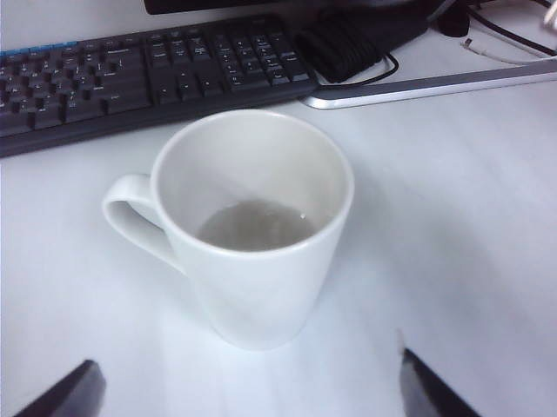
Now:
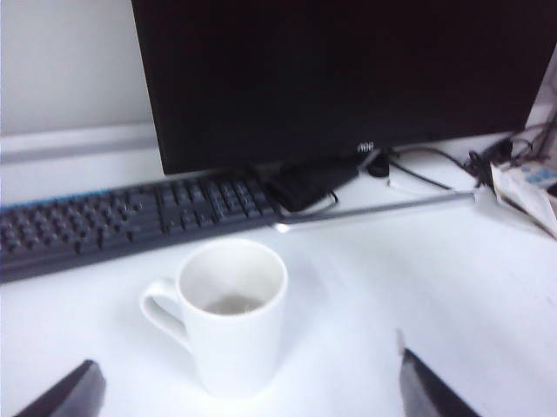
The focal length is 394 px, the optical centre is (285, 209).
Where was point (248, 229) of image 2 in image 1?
[270, 105]
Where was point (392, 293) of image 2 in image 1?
[476, 200]
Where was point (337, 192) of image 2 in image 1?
[396, 55]
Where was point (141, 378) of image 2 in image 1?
[123, 309]
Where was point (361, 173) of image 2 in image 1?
[430, 29]
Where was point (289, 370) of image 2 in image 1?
[331, 306]
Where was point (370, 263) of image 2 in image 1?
[443, 157]
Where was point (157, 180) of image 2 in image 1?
[143, 28]
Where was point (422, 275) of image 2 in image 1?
[518, 176]
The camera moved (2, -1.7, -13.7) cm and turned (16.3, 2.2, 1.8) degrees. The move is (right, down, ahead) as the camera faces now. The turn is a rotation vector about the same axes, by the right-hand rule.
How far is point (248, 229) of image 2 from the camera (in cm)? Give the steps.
Match in image 1: (270, 105)
Lens distortion: small
Without the rotation = (270, 105) rotated by (-16.3, -2.2, -1.8) degrees = (254, 220)
Parallax in y = 220 - 229 = -9 px, too small to triangulate
Depth ≈ 53.3 cm
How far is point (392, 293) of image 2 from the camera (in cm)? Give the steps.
Match in image 1: (476, 200)
Lens distortion: small
Without the rotation = (476, 200) rotated by (-16.3, -2.2, -1.8) degrees = (465, 308)
Parallax in x = 465 - 392 = 73 px
Pixels from centre = 465 - 285 = 180 px
Depth = (focal length × move right - pixels from centre × move ahead) / parallax = (394 × 2 - 180 × (-13.7)) / 73 = (788 - (-2466)) / 73 = 3254 / 73 = 44.6 cm
